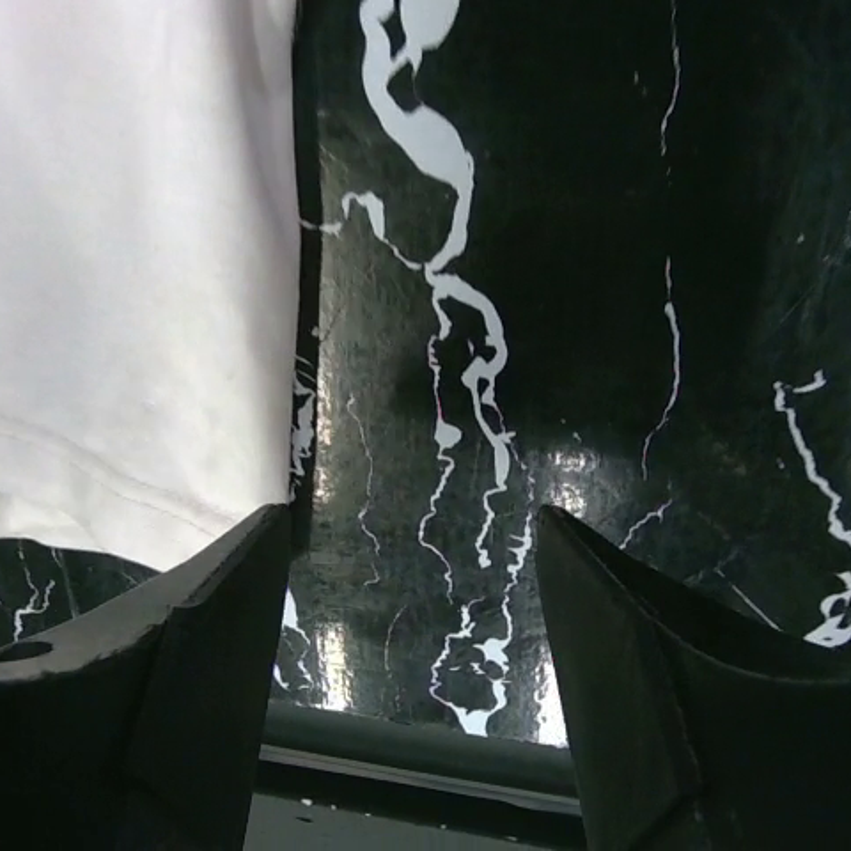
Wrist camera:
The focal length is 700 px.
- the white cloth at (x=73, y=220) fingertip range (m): 0.110
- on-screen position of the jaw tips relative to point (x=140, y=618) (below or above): above
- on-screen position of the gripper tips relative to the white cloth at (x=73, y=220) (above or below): below
